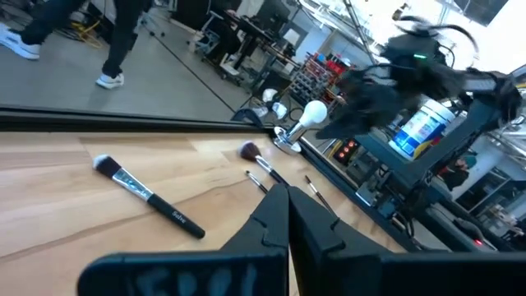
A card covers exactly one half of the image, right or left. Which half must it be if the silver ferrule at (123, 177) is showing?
right
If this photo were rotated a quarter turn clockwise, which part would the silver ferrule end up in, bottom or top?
top
